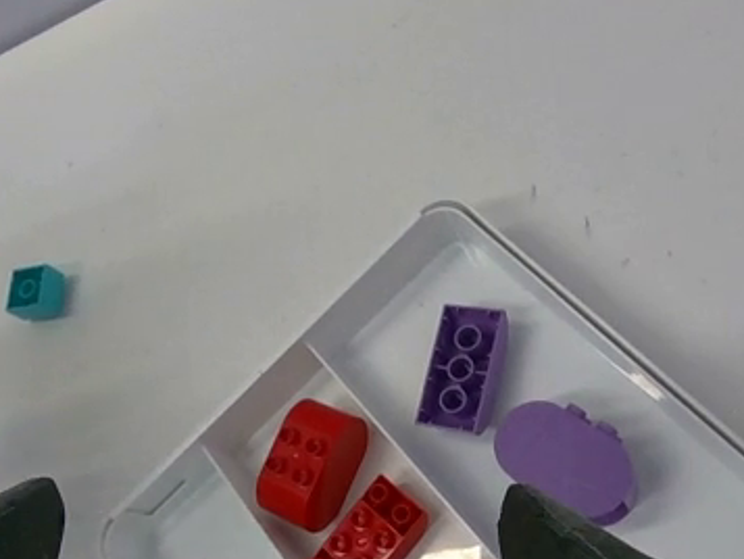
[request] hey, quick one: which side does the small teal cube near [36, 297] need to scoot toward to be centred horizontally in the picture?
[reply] right
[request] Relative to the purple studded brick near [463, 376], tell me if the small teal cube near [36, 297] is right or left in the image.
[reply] left
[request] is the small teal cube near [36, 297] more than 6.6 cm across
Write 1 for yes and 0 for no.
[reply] 0
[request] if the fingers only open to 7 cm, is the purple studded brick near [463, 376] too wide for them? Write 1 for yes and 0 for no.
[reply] 0
